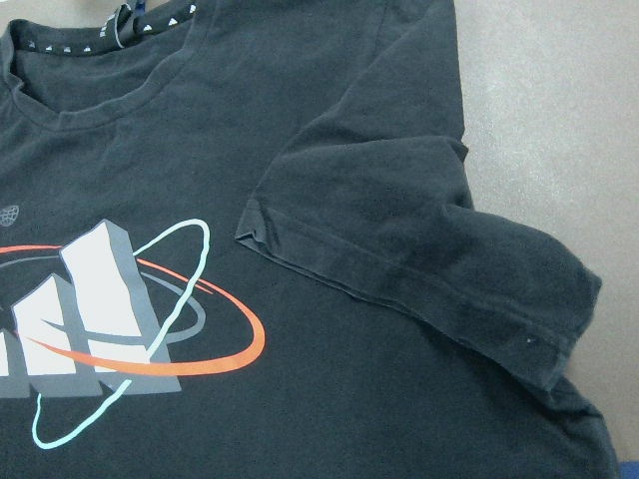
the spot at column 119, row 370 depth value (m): 0.28
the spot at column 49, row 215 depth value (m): 0.33
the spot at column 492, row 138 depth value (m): 0.26
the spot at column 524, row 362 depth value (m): 0.20
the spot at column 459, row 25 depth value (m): 0.29
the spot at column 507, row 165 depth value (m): 0.26
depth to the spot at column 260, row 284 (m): 0.27
